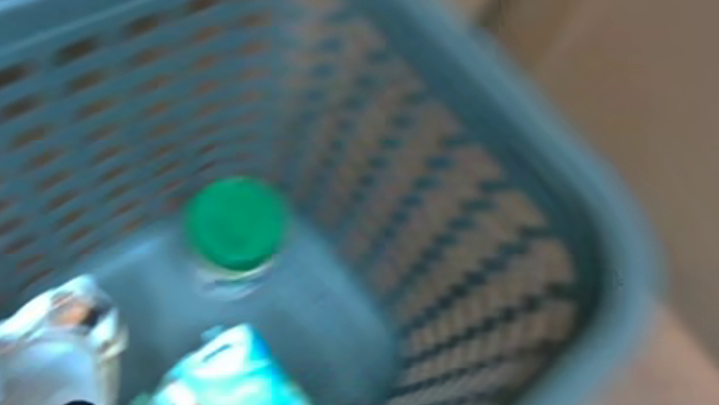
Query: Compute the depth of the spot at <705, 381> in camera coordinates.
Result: 0.573 meters
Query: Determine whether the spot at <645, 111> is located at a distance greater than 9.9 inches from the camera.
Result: yes
